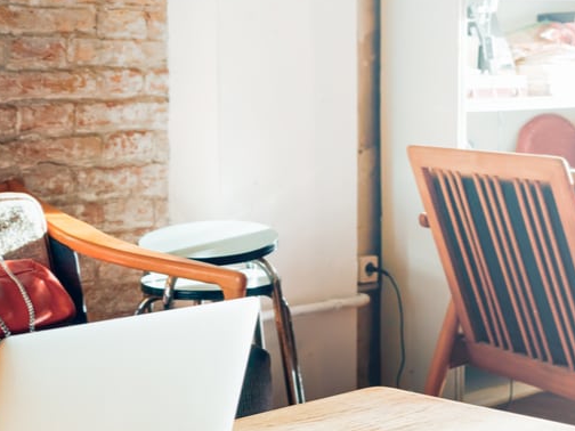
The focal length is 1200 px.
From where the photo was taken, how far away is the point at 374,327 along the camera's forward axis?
11.5ft

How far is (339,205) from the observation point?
3259 millimetres

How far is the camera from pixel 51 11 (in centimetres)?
271

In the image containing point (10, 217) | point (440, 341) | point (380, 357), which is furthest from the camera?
point (380, 357)

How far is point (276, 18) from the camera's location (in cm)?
306

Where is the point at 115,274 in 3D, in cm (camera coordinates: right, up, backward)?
(-42, -14, -291)

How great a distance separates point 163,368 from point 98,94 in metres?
1.85

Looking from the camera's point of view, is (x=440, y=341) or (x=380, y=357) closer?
(x=440, y=341)

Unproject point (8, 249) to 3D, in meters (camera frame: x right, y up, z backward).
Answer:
(-0.59, -0.07, -2.52)

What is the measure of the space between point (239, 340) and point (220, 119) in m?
1.92

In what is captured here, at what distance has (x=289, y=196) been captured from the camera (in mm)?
3160

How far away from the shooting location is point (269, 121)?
309 centimetres

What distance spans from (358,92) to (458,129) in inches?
13.0

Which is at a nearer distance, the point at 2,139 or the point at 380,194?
the point at 2,139

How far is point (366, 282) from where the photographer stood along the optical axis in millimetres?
3410

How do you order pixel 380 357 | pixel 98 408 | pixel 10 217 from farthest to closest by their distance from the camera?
pixel 380 357, pixel 10 217, pixel 98 408

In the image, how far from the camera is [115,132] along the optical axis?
2.85m

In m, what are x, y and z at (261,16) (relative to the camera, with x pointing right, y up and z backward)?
(-0.07, 0.50, -3.04)

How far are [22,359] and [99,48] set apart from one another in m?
1.94

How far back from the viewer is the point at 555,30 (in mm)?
3532

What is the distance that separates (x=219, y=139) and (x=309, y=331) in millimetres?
612

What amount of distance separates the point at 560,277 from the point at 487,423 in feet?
4.20
